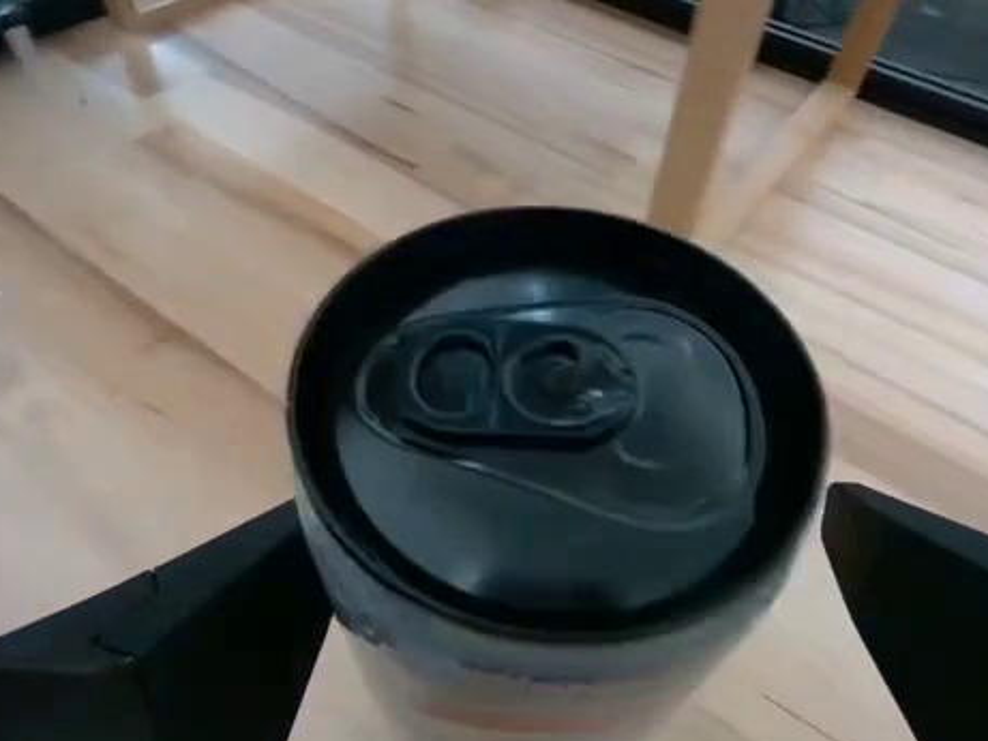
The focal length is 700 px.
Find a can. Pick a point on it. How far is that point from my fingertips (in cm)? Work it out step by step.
Where the fingertips would meet: pixel (594, 506), depth ≈ 10.9 cm
Can: pixel (556, 407), depth ≈ 8.9 cm
Ahead = object depth - fingertip depth = 8.9 - 10.9 = -2.0 cm
Right of the fingertips ≈ -0.7 cm
Down from the fingertips ≈ -1.6 cm
Straight-line distance = √(ahead² + right² + down²) = √((-2.0)² + (-0.7)² + (-1.6)²) = 2.7 cm
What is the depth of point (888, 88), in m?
0.427
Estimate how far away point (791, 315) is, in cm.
30.7
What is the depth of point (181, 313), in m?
0.284
